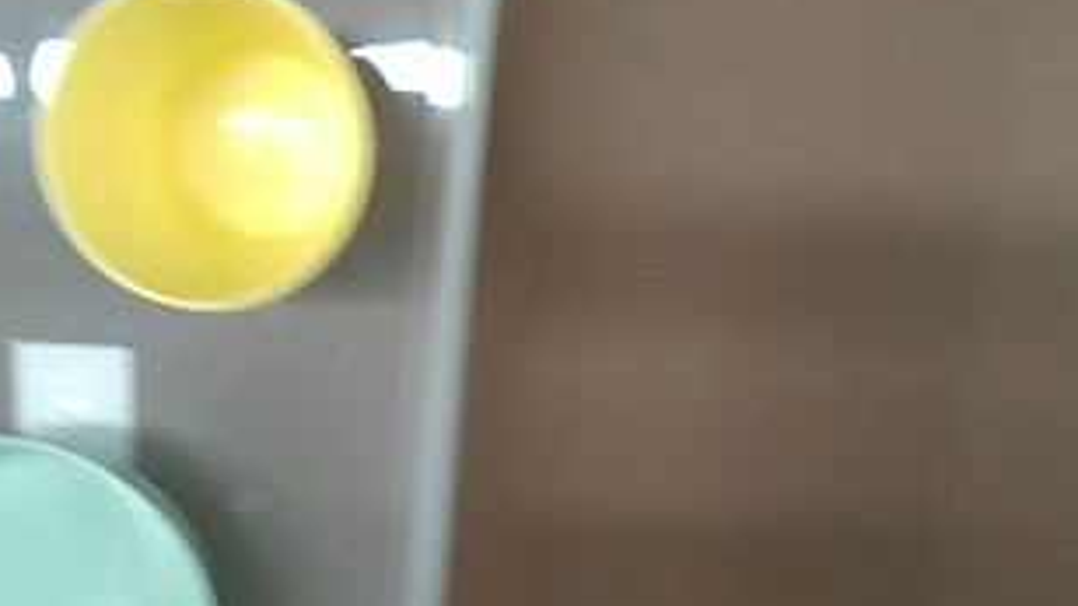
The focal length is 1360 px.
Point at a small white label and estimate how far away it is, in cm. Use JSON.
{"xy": [71, 394], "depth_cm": 41.8}
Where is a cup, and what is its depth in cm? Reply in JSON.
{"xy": [1, 604], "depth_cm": 43.1}
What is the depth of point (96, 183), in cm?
34.2
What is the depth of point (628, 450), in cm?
41.9
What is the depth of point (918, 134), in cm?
39.7
